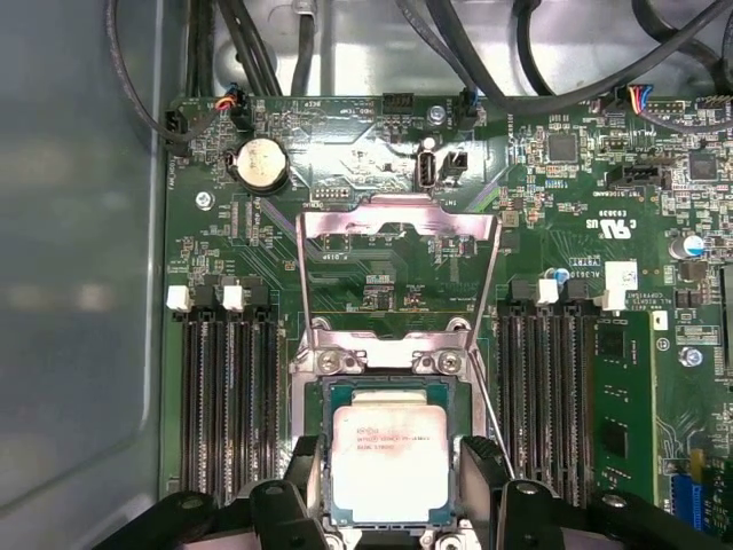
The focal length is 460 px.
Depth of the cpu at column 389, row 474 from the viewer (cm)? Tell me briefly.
It's about 16.9 cm away.
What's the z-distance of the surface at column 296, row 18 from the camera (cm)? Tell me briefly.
20.7 cm from the camera.
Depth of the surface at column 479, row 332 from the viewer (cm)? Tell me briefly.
Around 18.0 cm.
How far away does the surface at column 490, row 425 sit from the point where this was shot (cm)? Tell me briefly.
17.7 cm, roughly.
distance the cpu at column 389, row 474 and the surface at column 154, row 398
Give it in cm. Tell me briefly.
Approximately 9.5 cm.
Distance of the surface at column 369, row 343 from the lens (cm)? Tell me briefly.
Approximately 17.7 cm.
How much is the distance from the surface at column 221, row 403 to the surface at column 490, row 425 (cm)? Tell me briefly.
~10.5 cm
